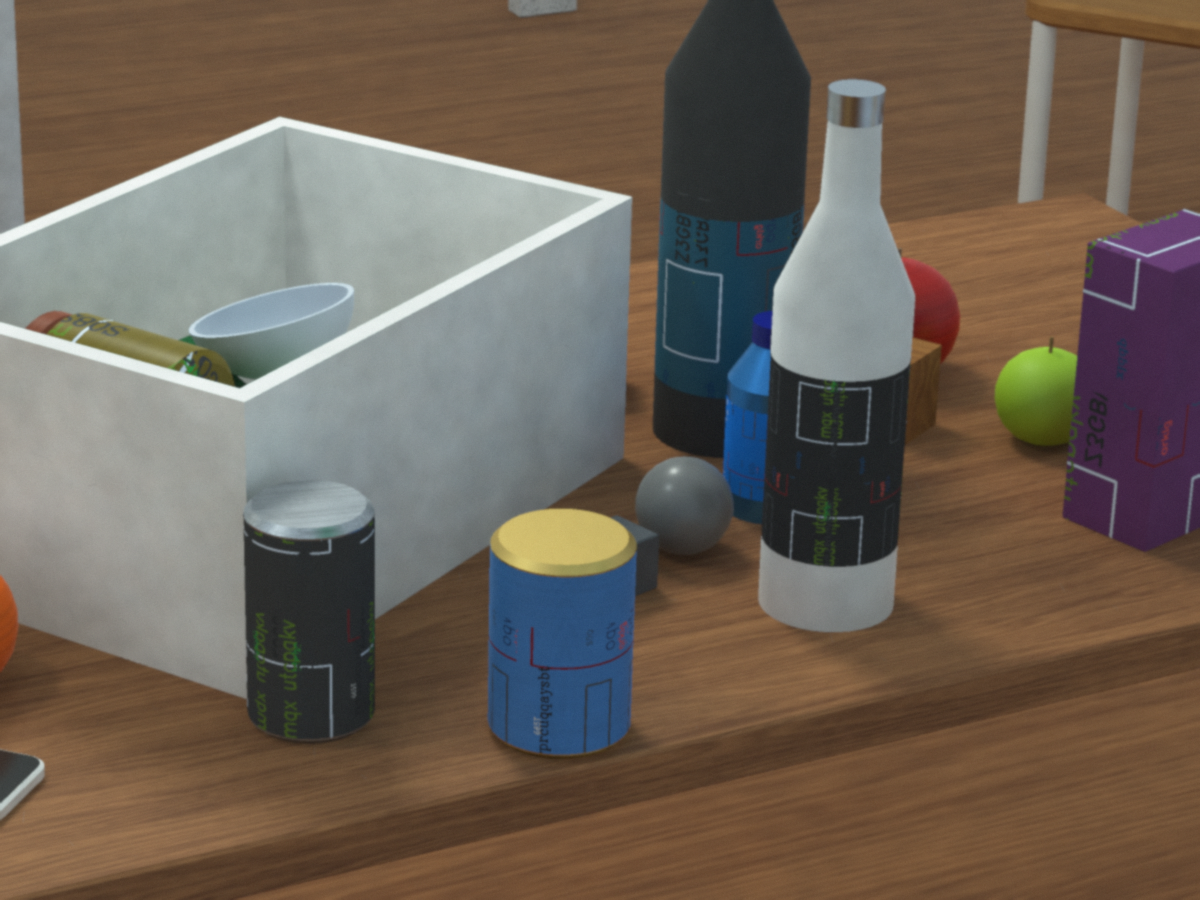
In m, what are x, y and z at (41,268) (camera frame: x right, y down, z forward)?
(-0.321, -0.104, 1.859)

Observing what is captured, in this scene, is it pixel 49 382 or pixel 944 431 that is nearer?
pixel 49 382

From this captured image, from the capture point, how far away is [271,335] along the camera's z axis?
1.798 metres

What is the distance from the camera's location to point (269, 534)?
1608mm

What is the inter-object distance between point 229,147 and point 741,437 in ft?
1.217

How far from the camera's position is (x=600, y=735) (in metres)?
1.644

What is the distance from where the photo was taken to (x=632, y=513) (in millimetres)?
1921

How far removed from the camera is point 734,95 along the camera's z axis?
190.4cm

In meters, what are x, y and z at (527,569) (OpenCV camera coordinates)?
(-0.036, 0.059, 1.605)

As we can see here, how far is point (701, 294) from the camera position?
6.425 ft

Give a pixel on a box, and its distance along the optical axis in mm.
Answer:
[1138,386], 1860 mm

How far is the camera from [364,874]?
2757mm

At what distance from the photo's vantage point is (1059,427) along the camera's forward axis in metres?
2.000

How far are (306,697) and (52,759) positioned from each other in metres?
0.132

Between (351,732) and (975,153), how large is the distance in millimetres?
3040

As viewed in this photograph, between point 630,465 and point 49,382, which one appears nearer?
point 49,382

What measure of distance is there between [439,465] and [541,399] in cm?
10.6

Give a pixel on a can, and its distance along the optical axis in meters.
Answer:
(310, 610), 1.619 meters
